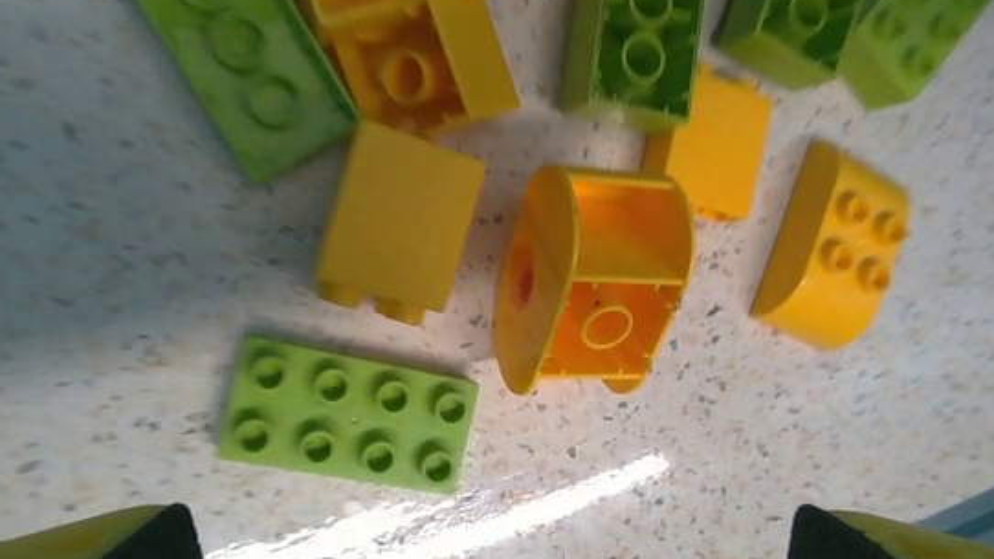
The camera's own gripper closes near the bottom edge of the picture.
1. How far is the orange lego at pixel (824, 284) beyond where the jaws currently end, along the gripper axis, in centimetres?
approximately 13.0 centimetres
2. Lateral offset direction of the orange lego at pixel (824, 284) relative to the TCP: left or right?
right
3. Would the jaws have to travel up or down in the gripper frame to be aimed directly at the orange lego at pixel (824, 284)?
down
